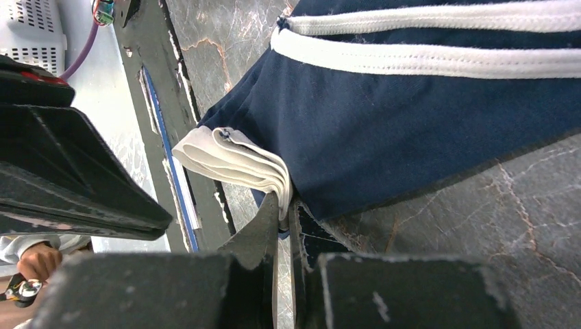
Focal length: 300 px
> From the camera, how far is the spot at (79, 230)?
[1] 0.031 m [2] 0.062 m [3] 0.127 m [4] 0.015 m
[3]
> From the camera, how far is the spot at (517, 126)?
[1] 0.123 m [2] 0.185 m [3] 0.081 m
[3]
> From the camera, how far is the spot at (526, 14)?
[1] 0.077 m [2] 0.118 m [3] 0.183 m
[1]
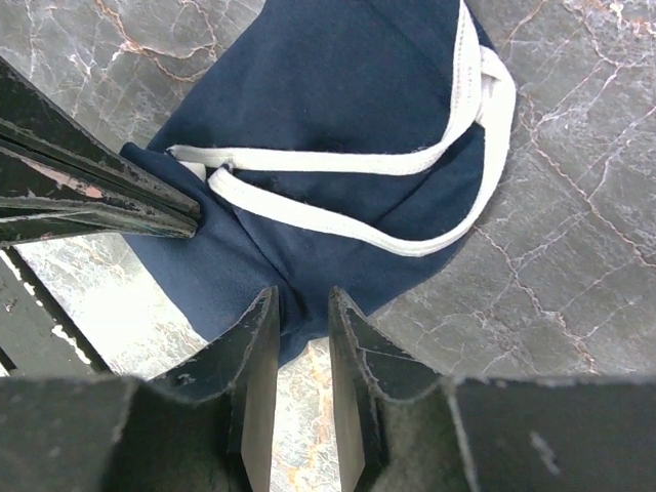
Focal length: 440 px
> From the camera, how far is the spot at (177, 222)?
[1] 0.017 m [2] 0.035 m [3] 0.149 m [4] 0.072 m
[3]
> From the camera, how far is the spot at (565, 34)?
[1] 0.134 m [2] 0.091 m
[1]
> From the camera, how far is the spot at (332, 182)?
[1] 0.214 m [2] 0.106 m [3] 0.074 m [4] 0.150 m
[4]
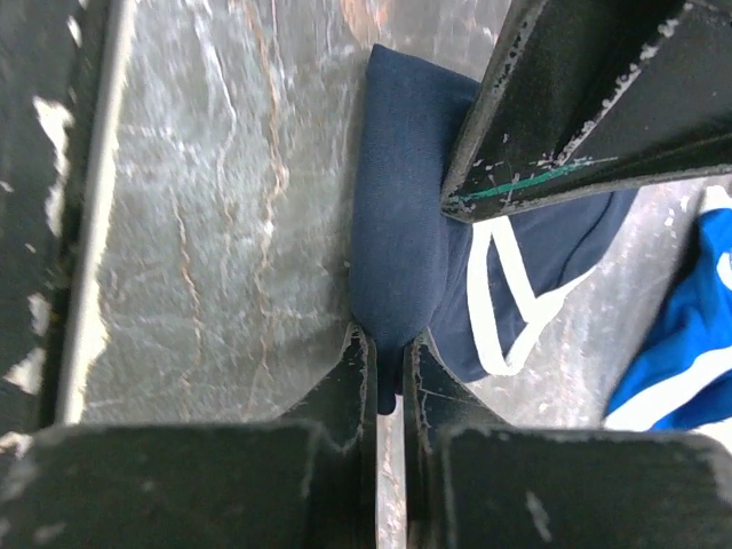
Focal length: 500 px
> From the camera, how far is the spot at (224, 237)?
[1] 0.059 m [2] 0.121 m
[2]
> From the camera, how far is the spot at (546, 264)?
[1] 0.204 m [2] 0.379 m [3] 0.705 m
[1]
> From the camera, how far is the spot at (105, 77)?
[1] 0.097 m [2] 0.147 m
[1]
